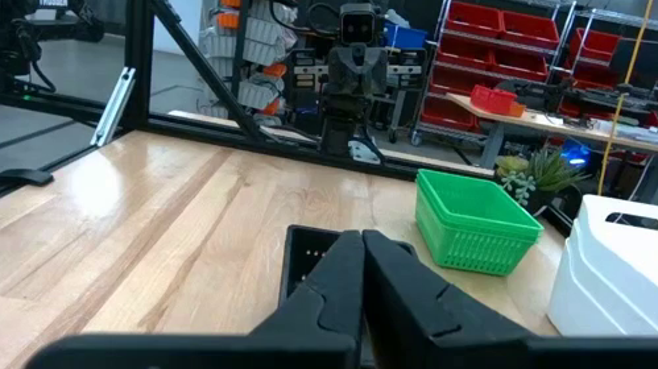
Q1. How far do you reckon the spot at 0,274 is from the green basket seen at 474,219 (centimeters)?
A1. 42.9 centimeters

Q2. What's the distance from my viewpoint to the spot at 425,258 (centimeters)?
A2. 49.3 centimeters

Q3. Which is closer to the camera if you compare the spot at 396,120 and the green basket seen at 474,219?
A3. the green basket seen at 474,219

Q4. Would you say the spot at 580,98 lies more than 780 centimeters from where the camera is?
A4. no

